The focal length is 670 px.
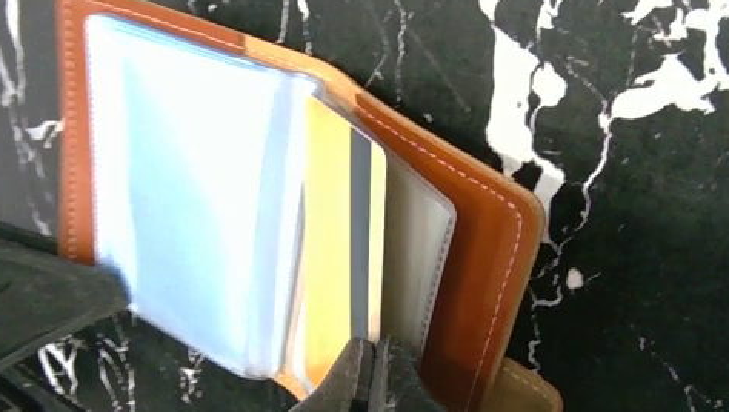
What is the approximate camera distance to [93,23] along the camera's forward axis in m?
0.193

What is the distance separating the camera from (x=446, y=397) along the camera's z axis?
14.6cm

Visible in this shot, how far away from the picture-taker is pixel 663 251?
0.135 m

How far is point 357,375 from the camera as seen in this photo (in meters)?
0.113

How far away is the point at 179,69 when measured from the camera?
179 millimetres

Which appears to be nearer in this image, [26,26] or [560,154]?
[560,154]

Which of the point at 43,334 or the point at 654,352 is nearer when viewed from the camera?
the point at 654,352

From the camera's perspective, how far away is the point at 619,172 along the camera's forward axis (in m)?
0.137

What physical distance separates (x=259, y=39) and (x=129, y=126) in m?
0.046

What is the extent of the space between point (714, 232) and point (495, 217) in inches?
1.73

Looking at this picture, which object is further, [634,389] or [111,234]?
[111,234]

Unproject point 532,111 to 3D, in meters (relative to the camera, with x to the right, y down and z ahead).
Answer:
(0.037, -0.020, 0.145)

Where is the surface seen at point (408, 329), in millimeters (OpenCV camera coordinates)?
(10, 26, 140)

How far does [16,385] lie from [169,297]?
0.660 ft

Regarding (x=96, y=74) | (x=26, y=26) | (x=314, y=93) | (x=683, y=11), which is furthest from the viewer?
(x=26, y=26)

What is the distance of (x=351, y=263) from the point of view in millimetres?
149

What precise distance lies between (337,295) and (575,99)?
69 millimetres

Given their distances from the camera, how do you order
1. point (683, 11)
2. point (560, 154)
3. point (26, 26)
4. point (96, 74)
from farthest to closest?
point (26, 26), point (96, 74), point (560, 154), point (683, 11)

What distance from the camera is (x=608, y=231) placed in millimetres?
141

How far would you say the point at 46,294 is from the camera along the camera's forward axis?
0.213 metres

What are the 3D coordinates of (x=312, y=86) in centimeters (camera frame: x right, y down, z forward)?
(-1.2, -2.9, 16.7)

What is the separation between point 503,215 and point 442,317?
0.089 feet

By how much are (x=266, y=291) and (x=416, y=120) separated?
2.46 inches
